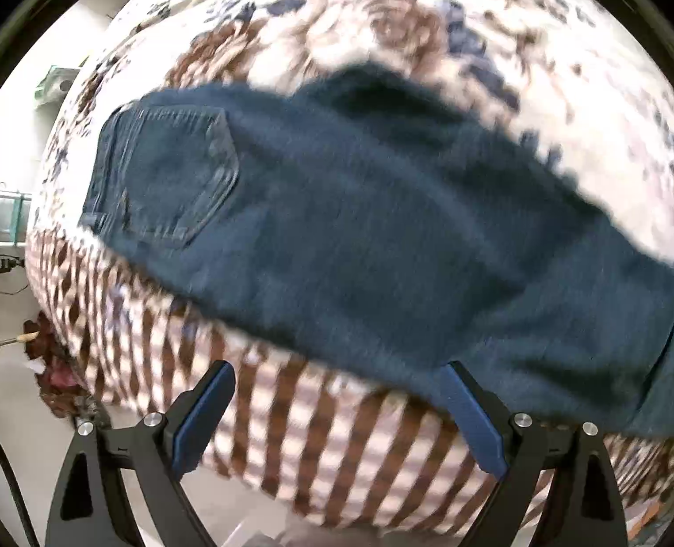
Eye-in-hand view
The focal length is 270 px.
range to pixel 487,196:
15 cm
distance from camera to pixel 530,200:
14 cm
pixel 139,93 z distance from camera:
21 cm
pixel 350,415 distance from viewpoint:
17 cm
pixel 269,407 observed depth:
18 cm
